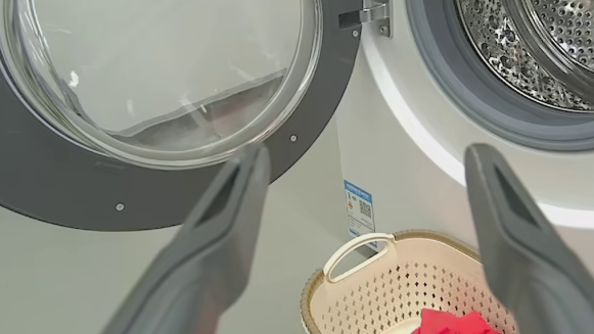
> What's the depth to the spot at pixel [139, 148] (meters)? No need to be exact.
roughly 0.44m
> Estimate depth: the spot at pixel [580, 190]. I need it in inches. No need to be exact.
roughly 19in
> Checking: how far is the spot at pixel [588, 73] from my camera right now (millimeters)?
roughly 698mm
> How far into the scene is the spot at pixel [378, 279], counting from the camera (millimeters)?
roughly 654mm
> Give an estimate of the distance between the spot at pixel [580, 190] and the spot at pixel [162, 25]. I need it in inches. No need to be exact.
roughly 17in
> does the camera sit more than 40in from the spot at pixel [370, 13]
nope
